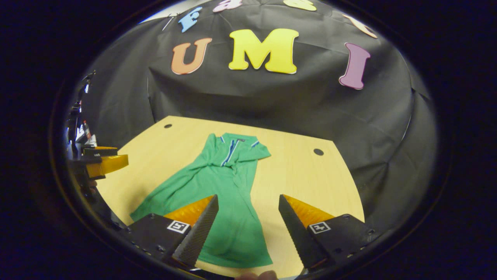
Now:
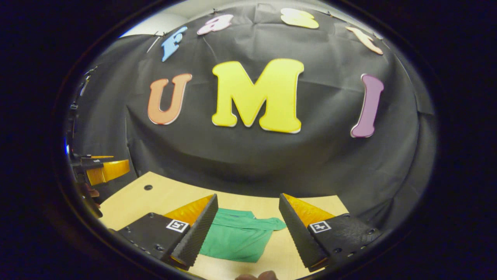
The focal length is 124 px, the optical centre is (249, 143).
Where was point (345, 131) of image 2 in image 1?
[334, 78]
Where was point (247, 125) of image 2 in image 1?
[256, 68]
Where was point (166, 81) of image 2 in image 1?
[188, 44]
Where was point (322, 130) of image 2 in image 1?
[313, 76]
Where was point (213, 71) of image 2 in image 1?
[230, 35]
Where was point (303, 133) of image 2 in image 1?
[299, 75]
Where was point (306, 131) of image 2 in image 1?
[302, 73]
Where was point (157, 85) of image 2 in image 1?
[180, 48]
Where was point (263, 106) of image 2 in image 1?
[267, 56]
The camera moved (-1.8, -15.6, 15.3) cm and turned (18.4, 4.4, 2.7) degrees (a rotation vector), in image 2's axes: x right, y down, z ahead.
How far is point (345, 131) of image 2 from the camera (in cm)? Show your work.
In image 1: (334, 78)
Lens distortion: too large to triangulate
Estimated depth ≈ 37.2 cm
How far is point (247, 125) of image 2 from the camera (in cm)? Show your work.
In image 1: (256, 68)
Lens distortion: too large to triangulate
Estimated depth ≈ 45.5 cm
